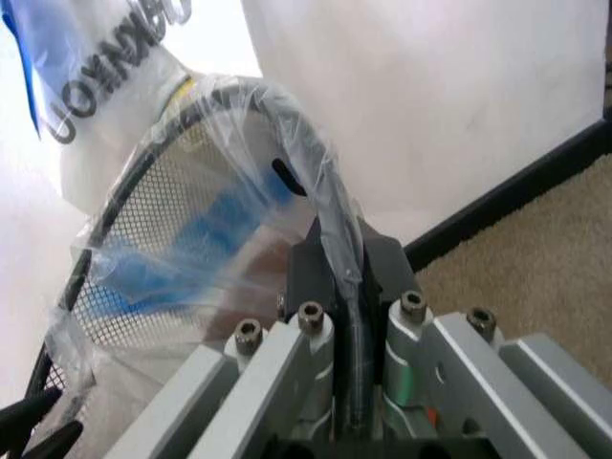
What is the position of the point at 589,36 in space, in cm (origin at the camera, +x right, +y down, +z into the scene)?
(36.1, -18.5, 38.7)

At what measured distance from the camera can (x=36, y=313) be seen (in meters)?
0.489

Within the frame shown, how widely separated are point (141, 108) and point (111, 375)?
23.8cm

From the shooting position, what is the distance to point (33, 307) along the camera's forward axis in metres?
0.484

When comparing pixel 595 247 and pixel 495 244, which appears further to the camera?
pixel 495 244

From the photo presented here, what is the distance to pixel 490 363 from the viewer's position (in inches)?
2.61

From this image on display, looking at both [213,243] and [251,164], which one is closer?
[251,164]

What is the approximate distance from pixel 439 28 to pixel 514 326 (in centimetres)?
31.0

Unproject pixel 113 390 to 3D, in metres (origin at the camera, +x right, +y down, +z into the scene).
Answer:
(-0.121, 0.075, 0.196)

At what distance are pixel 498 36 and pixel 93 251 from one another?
0.456 m

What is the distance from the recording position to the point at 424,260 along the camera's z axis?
52.8 cm

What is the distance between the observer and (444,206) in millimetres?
485

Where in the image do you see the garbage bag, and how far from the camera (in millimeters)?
(191, 240), 212 millimeters

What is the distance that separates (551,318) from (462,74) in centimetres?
26.7

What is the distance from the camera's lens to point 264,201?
0.180m

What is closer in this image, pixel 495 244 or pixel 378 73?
pixel 378 73

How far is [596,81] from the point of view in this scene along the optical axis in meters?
0.418

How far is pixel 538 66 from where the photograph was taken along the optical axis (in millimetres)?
397
